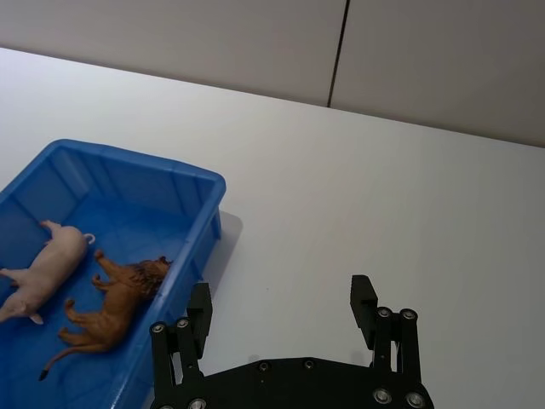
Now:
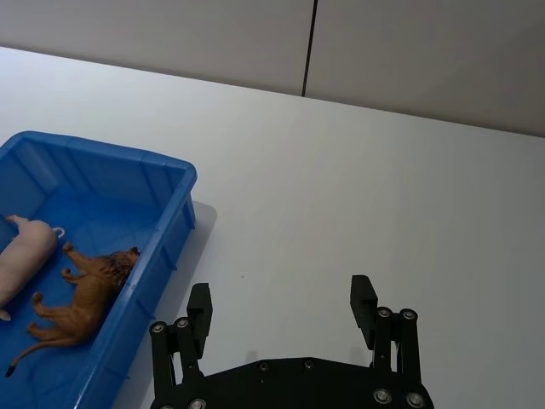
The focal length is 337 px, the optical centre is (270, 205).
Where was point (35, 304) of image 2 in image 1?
[67, 309]
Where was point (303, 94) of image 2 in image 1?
[329, 105]
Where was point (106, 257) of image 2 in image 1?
[136, 266]
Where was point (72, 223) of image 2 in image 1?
[102, 230]
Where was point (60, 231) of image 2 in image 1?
[91, 237]
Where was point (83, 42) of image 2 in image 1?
[115, 51]
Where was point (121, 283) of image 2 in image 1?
[150, 292]
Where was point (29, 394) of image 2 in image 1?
[59, 398]
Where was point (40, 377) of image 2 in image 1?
[70, 382]
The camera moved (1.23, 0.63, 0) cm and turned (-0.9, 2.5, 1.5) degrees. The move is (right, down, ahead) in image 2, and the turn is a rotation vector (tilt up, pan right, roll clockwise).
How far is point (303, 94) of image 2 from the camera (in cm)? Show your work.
In image 1: (329, 105)
Lens distortion: small
With the camera's turn undone = (329, 105) rotated by (0.9, -2.5, -1.5) degrees = (312, 99)
Parallax in x = 312 - 303 = 9 px, too small to triangulate
Depth ≈ 48.6 cm
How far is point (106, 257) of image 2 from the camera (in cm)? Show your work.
In image 1: (136, 266)
Lens distortion: small
With the camera's turn undone = (136, 266) rotated by (0.9, -2.5, -1.5) degrees = (121, 265)
Parallax in x = 121 - 106 = 15 px
Pixels from centre = 121 - 270 = -149 px
Depth = (focal length × move right - pixels from centre × move ahead) / parallax = (337 × 1.23 - (-149) × 0) / 15 = (414.51 - 0) / 15 = 414.51 / 15 = 27.6 cm
